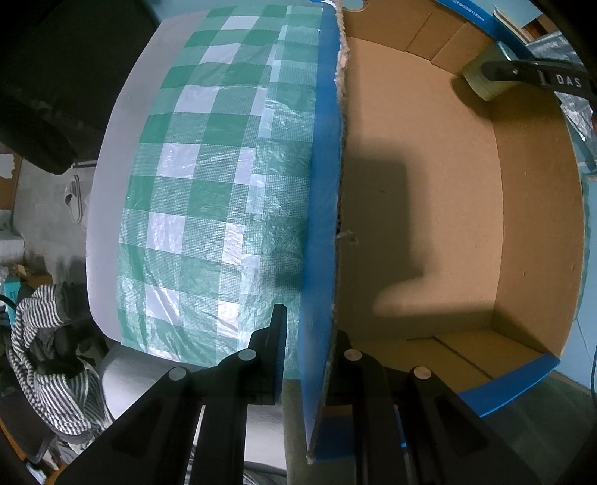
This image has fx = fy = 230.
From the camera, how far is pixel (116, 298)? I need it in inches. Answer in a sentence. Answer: Pixel (116, 298) appears at a camera distance of 6.3 inches.
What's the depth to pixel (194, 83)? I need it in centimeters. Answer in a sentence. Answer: Pixel (194, 83) sits 15.0 centimeters from the camera.
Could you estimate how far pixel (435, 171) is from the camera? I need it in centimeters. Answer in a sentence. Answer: In camera coordinates, pixel (435, 171) has a depth of 16.6 centimeters.
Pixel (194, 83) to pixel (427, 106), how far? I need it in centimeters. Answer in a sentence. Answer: Measured point to point, pixel (194, 83) and pixel (427, 106) are 21.9 centimeters apart.
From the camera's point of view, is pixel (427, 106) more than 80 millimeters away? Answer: Yes
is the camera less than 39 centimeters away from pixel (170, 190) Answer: Yes
